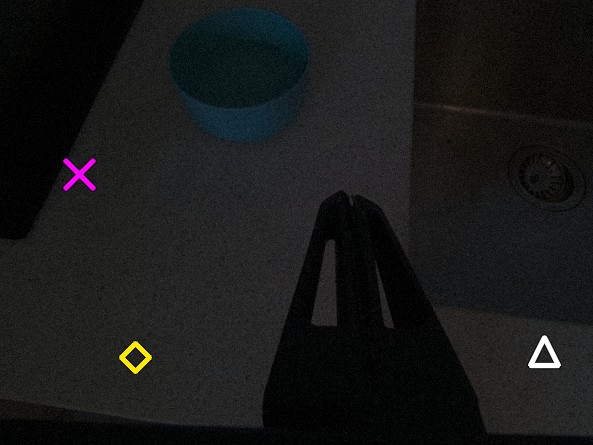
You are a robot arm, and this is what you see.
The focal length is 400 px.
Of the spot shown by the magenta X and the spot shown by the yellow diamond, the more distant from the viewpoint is the spot shown by the magenta X.
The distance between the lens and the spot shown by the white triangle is 26.9 centimetres.
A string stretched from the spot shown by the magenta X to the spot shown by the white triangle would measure 38.4 centimetres.
